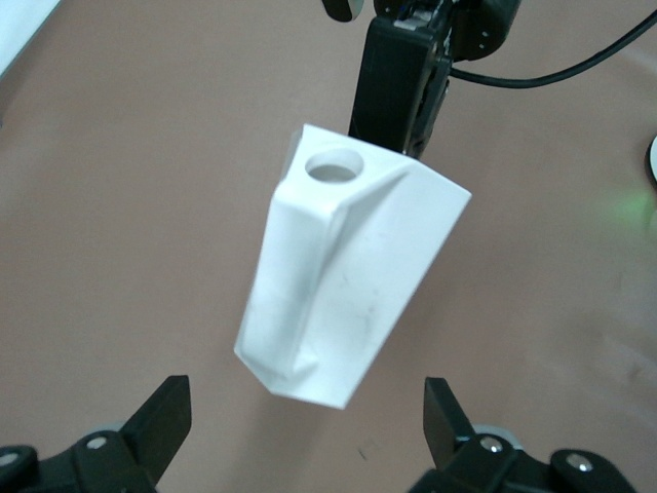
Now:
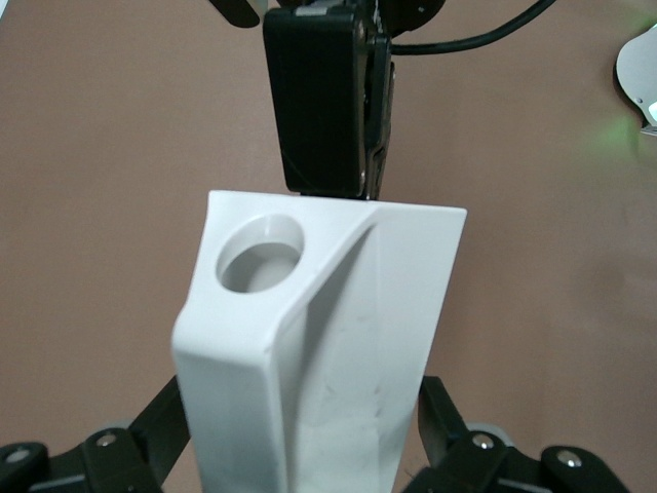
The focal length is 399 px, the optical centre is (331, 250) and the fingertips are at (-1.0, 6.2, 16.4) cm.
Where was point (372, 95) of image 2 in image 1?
[427, 98]
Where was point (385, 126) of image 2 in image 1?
[429, 125]
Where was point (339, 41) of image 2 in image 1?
[417, 51]
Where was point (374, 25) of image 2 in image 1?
[443, 47]
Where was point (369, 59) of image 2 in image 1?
[432, 71]
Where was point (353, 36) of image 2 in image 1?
[428, 51]
